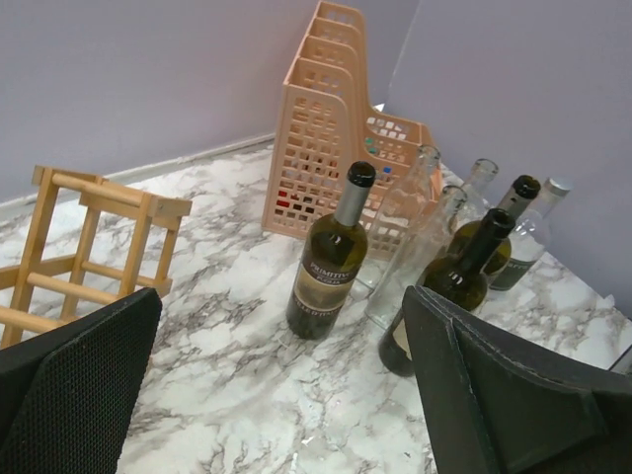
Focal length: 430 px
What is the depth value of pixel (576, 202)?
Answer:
32.8 inches.
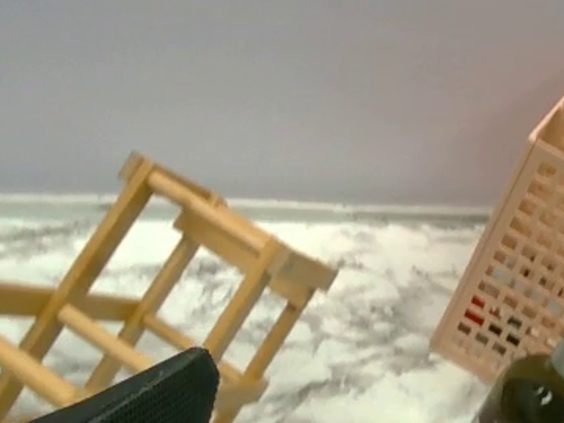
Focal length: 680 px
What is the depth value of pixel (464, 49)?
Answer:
29.6 inches.
